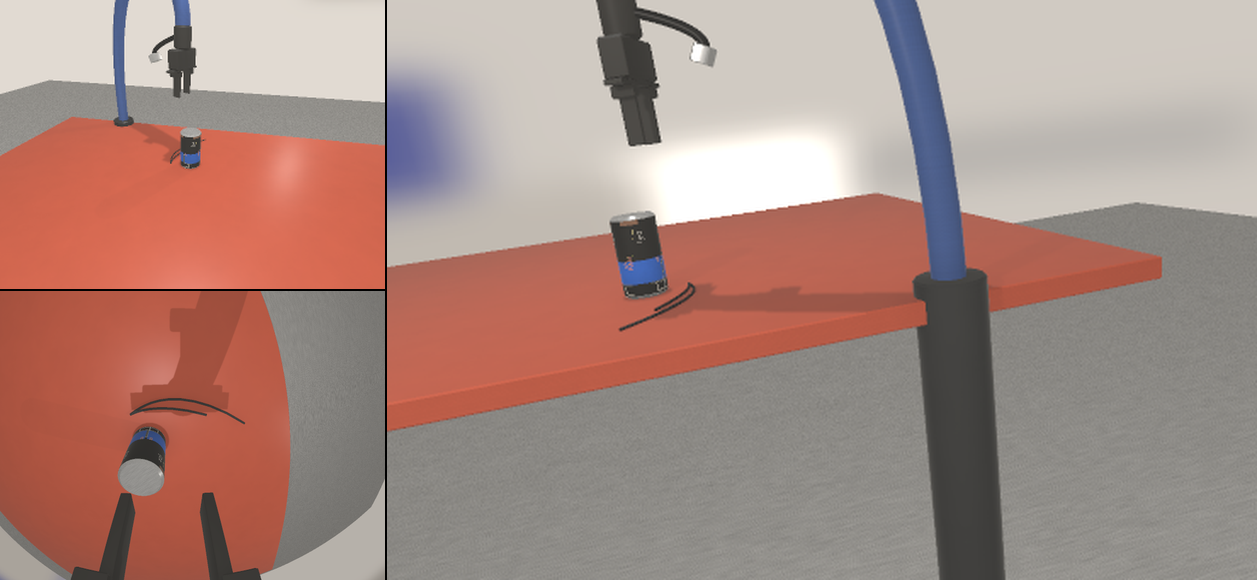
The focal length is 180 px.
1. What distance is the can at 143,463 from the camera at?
21.7 cm
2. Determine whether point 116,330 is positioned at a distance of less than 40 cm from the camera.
yes
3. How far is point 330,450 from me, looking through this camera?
163.3 cm
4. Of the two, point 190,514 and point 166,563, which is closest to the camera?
point 190,514
